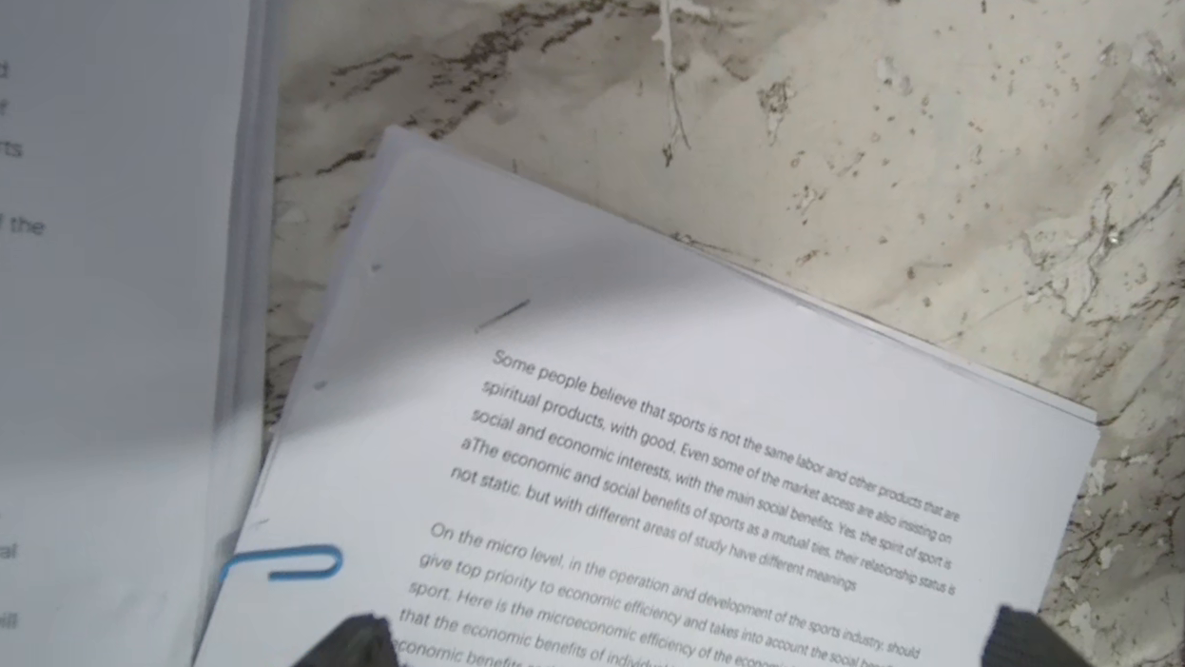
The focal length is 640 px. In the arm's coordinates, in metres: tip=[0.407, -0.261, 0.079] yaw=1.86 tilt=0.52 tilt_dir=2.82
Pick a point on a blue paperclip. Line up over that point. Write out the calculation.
Blue paperclip: pixel (289, 562)
Where the gripper would land: (595, 495)
Error right in the image ≈ -0.065 m
Error up in the image ≈ -0.007 m
Image right, in the arm's axes = (cos(yaw), sin(yaw)) = (cos(1.86), sin(1.86)) = (-0.285, 0.958)
Image up, in the arm's axes = (-sin(yaw), cos(yaw)) = (-0.958, -0.285)
Move = error right · image right + error up · image up = -0.065 · (-0.285, 0.958) + (-0.007) · (-0.958, -0.285) = (0.025, -0.060) m
Goal = tip + move = (0.407, -0.261) + (0.025, -0.060) = (0.432, -0.321) m
Length of the move = √(0.025² + (-0.060)²) = 0.065 m
Lined up before the move (within 0.02 m)? 0.065 ≥ 0.02, so no
